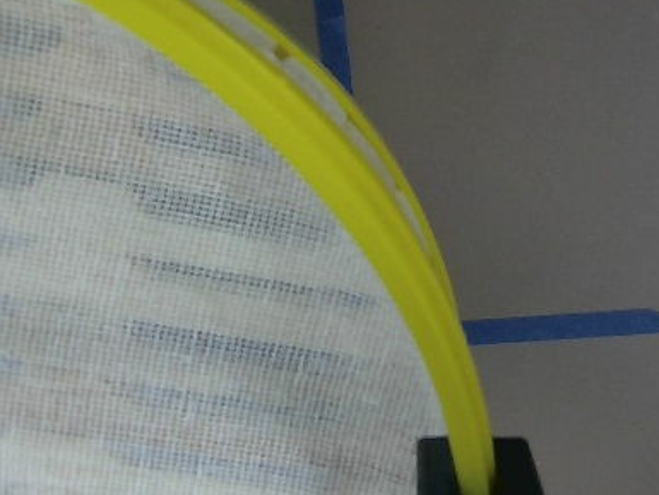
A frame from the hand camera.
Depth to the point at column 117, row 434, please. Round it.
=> I'd say 18 cm.
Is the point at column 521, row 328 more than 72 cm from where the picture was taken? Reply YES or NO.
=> NO.
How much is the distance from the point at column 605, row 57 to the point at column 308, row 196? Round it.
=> The distance is about 16 cm.
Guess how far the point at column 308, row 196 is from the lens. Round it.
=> The camera is 15 cm from the point at column 308, row 196.
